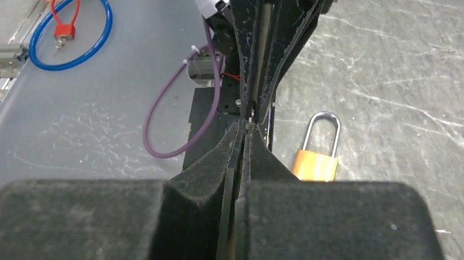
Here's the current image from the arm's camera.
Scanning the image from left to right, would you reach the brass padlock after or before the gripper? after
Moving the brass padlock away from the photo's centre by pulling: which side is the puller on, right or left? right
